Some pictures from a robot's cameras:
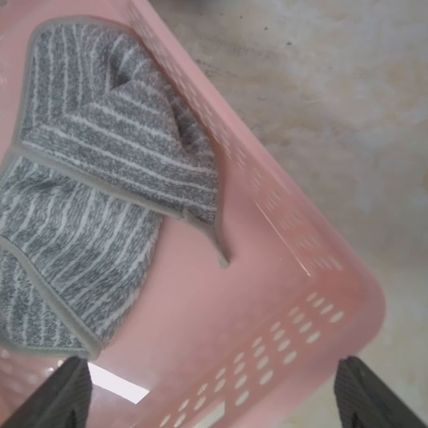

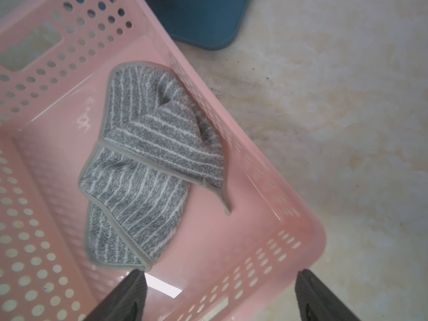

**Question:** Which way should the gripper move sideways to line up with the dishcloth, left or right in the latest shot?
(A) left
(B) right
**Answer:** (A)

